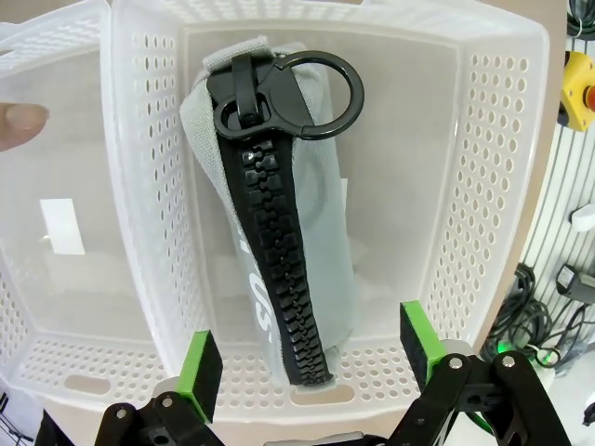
**Question:** For this image, is the point at (395, 131) less than 3.7 inches away from the camera?
1) No
2) Yes
**Answer:** 1) No

**Question:** Which sits further from the lens, the point at (206, 237) or the point at (161, 52)?
1) the point at (161, 52)
2) the point at (206, 237)
**Answer:** 2) the point at (206, 237)

**Question:** Can you tell how far the larger basket near (502, 139) is from the camera?
1) 6.8 inches
2) 10.4 inches
**Answer:** 1) 6.8 inches

